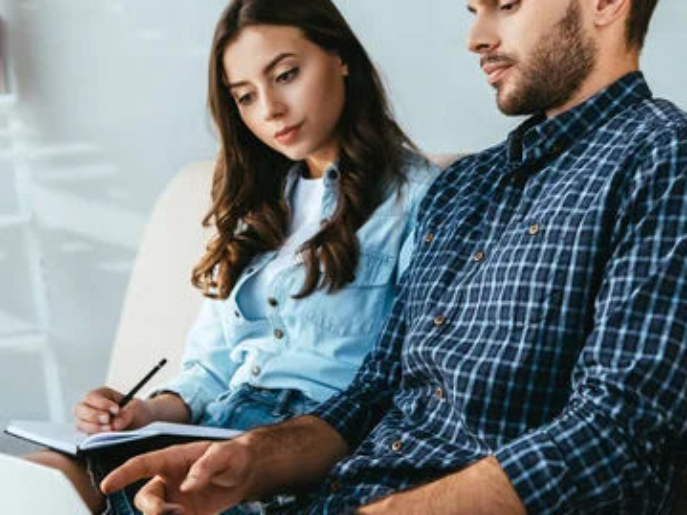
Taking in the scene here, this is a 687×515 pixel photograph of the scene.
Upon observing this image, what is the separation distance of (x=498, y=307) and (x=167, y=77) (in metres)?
2.29

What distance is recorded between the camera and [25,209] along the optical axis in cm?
329

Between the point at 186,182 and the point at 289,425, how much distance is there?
1.07 m

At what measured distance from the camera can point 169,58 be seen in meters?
3.45

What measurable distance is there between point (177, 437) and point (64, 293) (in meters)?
2.00

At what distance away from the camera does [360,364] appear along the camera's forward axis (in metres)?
1.75

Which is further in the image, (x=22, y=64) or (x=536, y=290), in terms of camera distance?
(x=22, y=64)

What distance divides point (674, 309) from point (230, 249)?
0.93m

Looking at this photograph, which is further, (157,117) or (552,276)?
(157,117)

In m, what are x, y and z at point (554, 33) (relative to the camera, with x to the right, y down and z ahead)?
(0.23, -0.25, 1.42)

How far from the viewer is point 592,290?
1259mm

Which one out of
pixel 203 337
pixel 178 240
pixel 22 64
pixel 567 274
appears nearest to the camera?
pixel 567 274

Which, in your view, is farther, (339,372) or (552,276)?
(339,372)

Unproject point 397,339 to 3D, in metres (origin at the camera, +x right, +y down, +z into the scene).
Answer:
(0.07, 0.10, 1.56)

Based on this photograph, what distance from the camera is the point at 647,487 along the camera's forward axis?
1.22 meters

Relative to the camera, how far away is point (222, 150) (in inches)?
81.6

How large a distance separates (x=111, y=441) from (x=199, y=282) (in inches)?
22.2

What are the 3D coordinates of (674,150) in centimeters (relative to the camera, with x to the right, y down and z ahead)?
(32, -10, 123)

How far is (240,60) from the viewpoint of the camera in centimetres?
194

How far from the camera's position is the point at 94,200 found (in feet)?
11.3

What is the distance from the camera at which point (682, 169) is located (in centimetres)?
122

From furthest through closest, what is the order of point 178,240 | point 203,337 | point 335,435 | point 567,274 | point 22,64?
point 22,64 > point 178,240 > point 203,337 > point 335,435 > point 567,274

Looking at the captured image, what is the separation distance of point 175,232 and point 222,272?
0.50m
